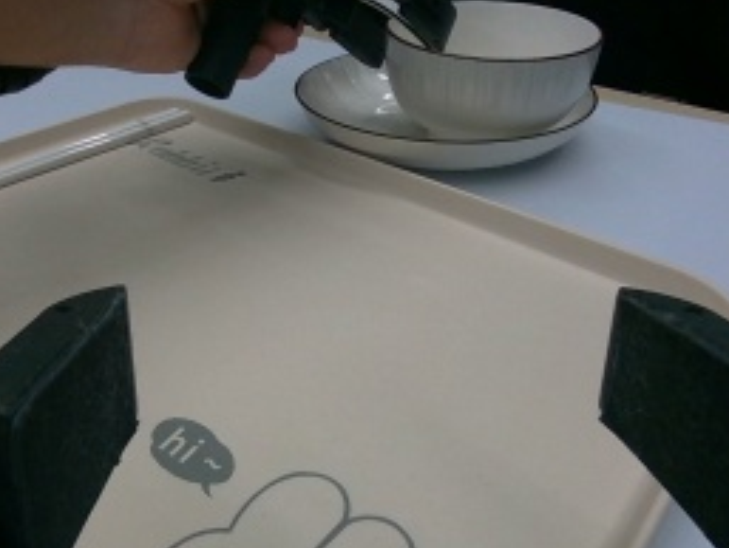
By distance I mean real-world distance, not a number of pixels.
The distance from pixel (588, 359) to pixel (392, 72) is 0.189 m.
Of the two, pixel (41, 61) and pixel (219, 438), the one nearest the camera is pixel (219, 438).
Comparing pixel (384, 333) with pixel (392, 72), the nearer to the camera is pixel (384, 333).
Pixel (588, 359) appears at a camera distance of 0.229 m.
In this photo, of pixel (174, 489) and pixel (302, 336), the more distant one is pixel (302, 336).
